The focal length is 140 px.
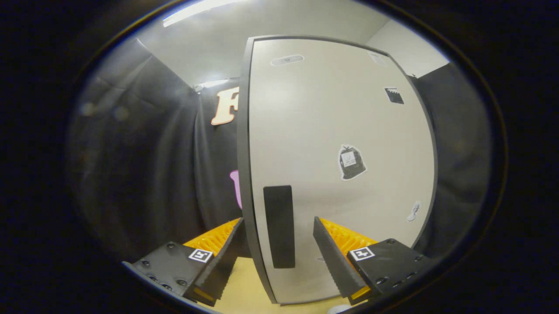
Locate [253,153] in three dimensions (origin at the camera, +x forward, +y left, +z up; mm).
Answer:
(178, 37, 14)

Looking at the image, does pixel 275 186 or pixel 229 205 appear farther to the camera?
pixel 229 205

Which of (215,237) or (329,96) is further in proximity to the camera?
(329,96)

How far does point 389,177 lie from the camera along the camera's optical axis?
0.532 ft

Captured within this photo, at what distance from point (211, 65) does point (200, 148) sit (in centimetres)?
176.7

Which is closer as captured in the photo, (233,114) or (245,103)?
(245,103)

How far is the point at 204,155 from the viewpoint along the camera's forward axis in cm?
76.9

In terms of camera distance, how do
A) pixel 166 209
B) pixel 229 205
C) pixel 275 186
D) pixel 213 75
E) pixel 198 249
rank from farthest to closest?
1. pixel 213 75
2. pixel 229 205
3. pixel 166 209
4. pixel 275 186
5. pixel 198 249

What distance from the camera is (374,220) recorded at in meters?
0.16

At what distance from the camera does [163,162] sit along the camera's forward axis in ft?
1.74

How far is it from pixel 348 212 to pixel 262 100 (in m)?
0.21

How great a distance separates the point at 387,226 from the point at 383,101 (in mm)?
226

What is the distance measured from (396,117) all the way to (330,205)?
0.19m

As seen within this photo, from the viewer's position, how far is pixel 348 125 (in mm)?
172

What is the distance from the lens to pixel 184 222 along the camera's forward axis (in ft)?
1.94

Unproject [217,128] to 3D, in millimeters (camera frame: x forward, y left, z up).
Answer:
(778, 397, 234)

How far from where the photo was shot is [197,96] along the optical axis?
0.80m

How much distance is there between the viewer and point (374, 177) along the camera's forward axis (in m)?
0.17

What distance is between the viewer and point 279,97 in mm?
181

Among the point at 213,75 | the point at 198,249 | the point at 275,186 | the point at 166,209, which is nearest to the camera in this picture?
the point at 198,249

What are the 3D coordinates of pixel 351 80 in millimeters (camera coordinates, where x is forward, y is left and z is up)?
(175, -110, 153)

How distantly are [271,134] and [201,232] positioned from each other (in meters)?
0.90

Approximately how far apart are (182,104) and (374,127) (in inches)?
38.38
